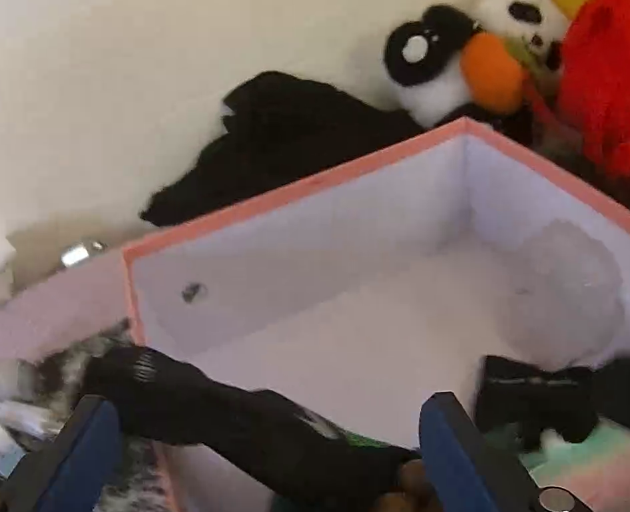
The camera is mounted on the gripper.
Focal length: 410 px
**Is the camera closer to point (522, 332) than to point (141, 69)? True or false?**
true

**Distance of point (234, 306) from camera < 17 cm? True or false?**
false

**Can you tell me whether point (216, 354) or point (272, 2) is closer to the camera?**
point (216, 354)

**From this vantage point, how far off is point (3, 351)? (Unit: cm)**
44.6

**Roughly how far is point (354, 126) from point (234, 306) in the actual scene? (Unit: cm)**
34.2

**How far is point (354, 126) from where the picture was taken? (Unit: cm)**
59.4

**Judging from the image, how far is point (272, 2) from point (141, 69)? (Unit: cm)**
19.4

